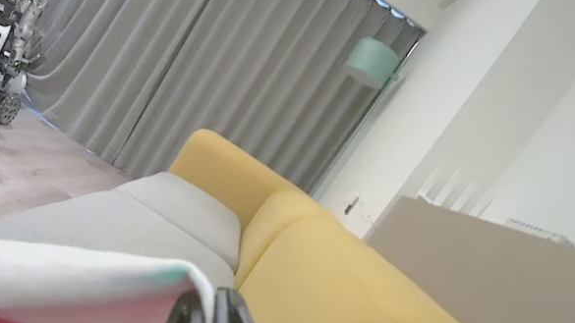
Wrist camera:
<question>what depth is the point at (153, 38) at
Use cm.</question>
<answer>351.3 cm.</answer>
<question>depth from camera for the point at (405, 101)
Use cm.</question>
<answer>277.7 cm.</answer>
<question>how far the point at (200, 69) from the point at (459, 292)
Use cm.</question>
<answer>283.7 cm.</answer>
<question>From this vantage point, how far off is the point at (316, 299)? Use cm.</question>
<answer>79.3 cm.</answer>
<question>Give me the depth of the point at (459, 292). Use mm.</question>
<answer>1061 mm.</answer>
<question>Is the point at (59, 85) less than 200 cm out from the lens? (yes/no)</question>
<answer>No.</answer>
